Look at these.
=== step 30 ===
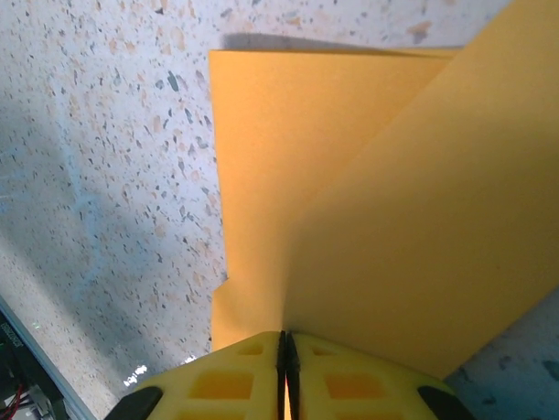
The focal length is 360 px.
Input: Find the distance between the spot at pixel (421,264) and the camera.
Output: 2.4 in
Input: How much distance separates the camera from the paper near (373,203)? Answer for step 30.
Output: 2.5 in
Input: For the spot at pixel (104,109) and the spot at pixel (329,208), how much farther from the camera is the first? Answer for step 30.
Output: 1.9 in
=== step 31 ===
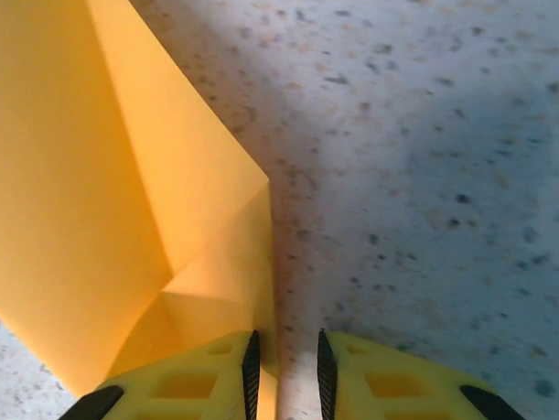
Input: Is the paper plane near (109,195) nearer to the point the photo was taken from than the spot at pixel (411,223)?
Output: No
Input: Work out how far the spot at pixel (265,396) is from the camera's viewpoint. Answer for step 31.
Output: 4.2 in
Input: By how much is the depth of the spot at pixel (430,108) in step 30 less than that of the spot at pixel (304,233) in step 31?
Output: 1.6 in
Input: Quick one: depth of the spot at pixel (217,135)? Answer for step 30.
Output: 3.3 in
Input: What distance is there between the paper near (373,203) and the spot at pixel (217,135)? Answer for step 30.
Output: 1.6 in
